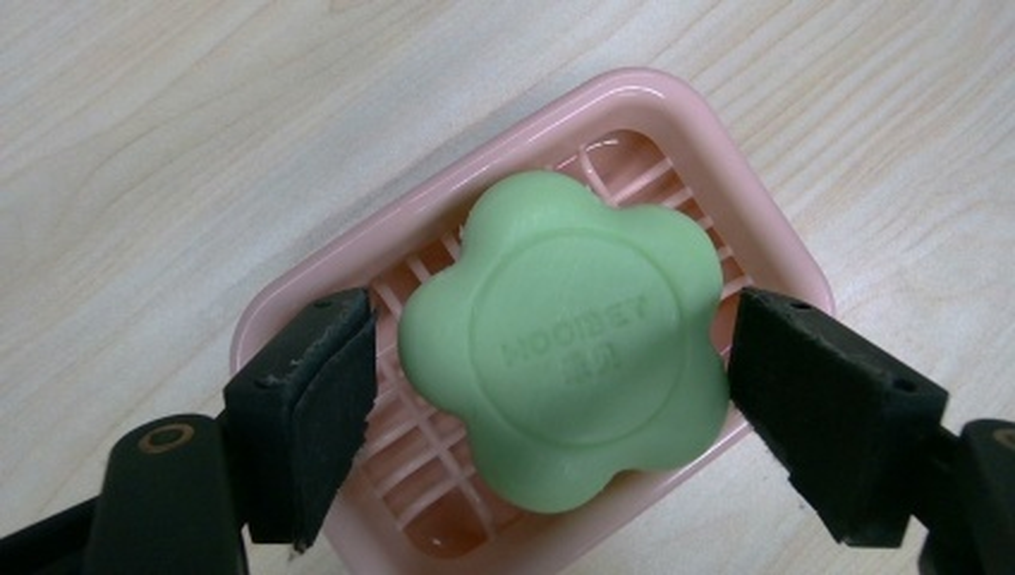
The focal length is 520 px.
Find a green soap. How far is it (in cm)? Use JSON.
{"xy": [554, 346], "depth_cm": 9.3}
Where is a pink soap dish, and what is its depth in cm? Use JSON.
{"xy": [628, 135], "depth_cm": 13.6}
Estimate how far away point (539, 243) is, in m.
0.095
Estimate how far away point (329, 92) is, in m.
0.145
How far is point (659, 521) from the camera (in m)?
0.144
